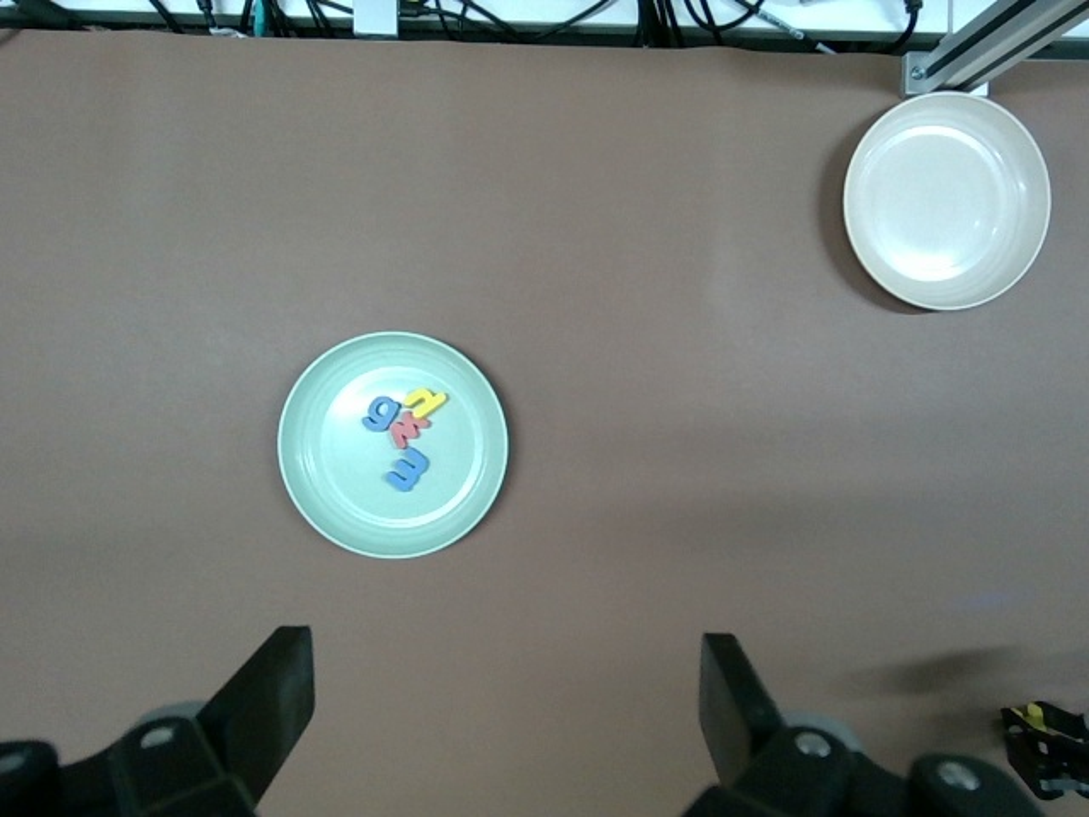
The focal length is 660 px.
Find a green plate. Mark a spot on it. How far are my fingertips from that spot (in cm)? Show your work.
Where the fingertips would meet: pixel (508, 665), depth ~ 16.4 cm
Green plate: pixel (392, 421), depth ~ 59.5 cm
Ahead = object depth - fingertip depth = 59.5 - 16.4 = 43.1 cm
Right of the fingertips ~ -13.2 cm
Down from the fingertips ~ -5.7 cm
Distance = sqrt(ahead**2 + right**2 + down**2) = sqrt(43.1**2 + (-13.2)**2 + (-5.7)**2) = 45.4 cm
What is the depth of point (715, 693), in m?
0.136
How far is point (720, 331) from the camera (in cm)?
62.0
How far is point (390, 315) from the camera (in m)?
0.599
